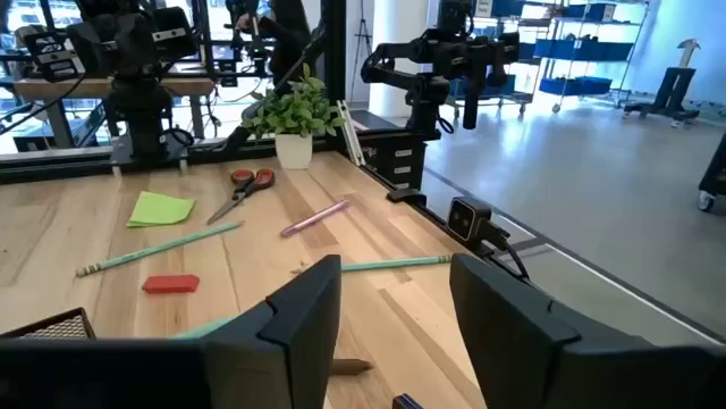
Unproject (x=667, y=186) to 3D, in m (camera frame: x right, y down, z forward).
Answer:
(2.475, -0.175, 2.975)

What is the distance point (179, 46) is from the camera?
1.671 ft

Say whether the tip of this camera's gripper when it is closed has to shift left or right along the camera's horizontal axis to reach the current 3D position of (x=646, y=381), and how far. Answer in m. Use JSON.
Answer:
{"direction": "right", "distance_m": 0.022}

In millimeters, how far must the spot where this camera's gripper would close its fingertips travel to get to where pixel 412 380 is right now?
212

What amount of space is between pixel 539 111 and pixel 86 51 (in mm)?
5872

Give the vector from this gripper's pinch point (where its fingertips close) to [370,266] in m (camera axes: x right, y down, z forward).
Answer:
(-0.005, 0.047, 0.311)

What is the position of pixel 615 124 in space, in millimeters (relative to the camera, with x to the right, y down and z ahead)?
(3337, -1118, 4856)

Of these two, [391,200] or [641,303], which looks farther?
[641,303]

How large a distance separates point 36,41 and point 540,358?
1.985ft

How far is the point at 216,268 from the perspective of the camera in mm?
409

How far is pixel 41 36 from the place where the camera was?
0.435 metres

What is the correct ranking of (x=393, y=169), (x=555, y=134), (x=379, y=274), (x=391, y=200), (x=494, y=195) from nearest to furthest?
(x=379, y=274) → (x=391, y=200) → (x=393, y=169) → (x=494, y=195) → (x=555, y=134)

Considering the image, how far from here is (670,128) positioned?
4.692 m

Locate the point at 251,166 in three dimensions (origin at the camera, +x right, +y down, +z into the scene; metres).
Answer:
(-0.220, -0.080, 0.708)

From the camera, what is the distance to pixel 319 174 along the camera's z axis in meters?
0.687

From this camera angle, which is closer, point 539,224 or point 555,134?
point 539,224

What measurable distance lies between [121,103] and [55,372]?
0.705 metres

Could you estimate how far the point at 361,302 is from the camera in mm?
366

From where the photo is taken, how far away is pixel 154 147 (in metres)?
0.662

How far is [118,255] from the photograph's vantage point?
42.4 centimetres

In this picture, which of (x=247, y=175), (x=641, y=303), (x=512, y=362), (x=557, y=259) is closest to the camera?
(x=512, y=362)

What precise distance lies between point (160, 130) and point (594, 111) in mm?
6263

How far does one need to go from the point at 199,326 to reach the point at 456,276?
0.978 ft

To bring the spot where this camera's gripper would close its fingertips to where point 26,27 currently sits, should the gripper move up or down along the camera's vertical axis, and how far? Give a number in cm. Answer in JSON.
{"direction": "up", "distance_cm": 23.5}

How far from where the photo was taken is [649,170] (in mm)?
3304

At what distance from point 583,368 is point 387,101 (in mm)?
4393
